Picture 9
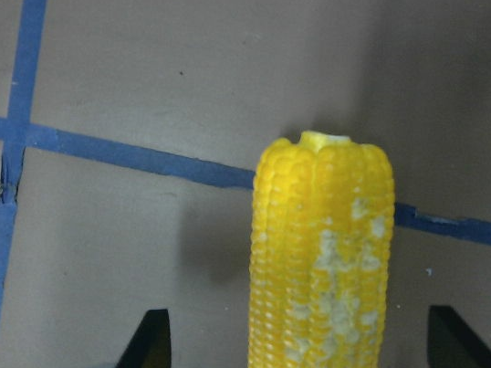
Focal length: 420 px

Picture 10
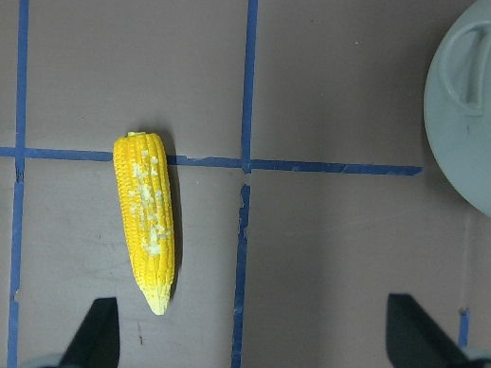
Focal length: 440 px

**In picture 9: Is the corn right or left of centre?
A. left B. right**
B. right

